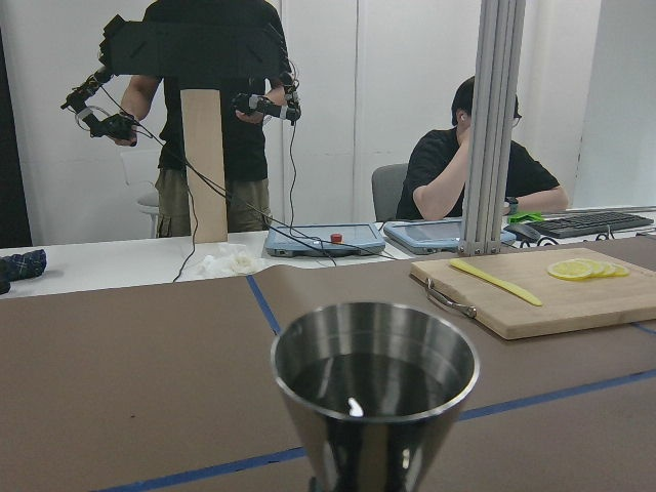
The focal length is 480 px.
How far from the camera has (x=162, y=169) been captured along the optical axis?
1.617 meters

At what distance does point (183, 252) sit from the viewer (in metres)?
1.190

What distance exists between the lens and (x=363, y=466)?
0.180m

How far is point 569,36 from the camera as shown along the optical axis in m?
2.435

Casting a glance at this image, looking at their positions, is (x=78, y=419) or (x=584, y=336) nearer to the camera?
(x=78, y=419)

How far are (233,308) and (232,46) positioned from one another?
824mm

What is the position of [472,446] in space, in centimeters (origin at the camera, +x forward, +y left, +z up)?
(35.2, -10.6, -14.6)

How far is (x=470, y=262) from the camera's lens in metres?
0.718

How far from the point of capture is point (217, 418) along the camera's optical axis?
38.4 cm

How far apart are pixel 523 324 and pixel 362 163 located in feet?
7.655

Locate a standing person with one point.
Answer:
(247, 154)

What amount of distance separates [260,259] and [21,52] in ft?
5.975

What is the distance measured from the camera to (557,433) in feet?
1.203

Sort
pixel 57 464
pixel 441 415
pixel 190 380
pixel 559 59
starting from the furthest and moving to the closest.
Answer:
pixel 559 59, pixel 190 380, pixel 57 464, pixel 441 415

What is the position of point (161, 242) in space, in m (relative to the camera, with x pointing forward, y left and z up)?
(1.285, 0.451, 0.017)

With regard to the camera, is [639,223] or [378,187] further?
[378,187]

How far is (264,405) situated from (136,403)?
4.29 inches

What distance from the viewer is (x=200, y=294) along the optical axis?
0.643 meters
